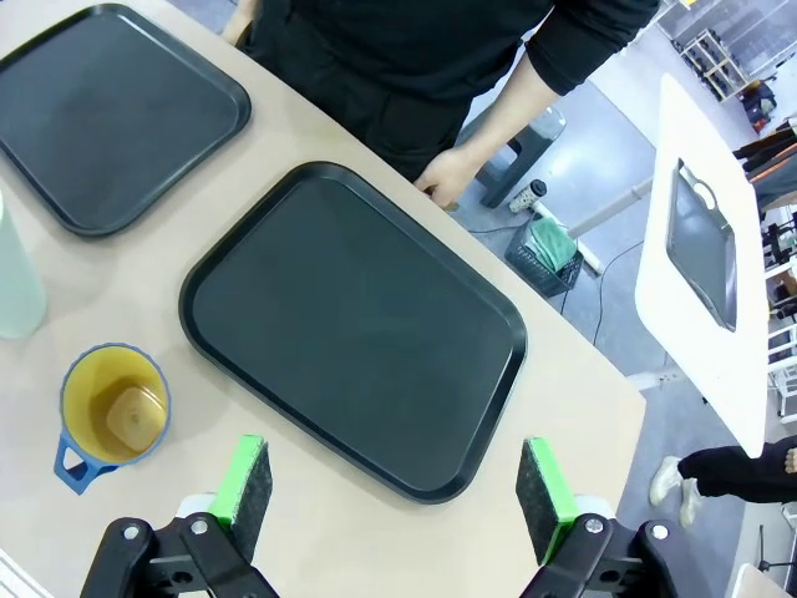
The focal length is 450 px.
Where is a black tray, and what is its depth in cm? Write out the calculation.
Pixel: (328, 302)
Endpoints: (232, 229), (495, 426)
Span in pixels = √((495 − 232)² + (426 − 229)²) = 329 px
Real span ≈ 34.4 cm
Depth = focal length × real span ÷ span in pixels = 450 × 34.4 ÷ 329 = 47.1 cm
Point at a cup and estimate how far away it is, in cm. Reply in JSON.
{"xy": [115, 391], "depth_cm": 31.4}
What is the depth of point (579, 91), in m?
2.555
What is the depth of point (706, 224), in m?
0.916
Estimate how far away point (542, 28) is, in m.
0.451
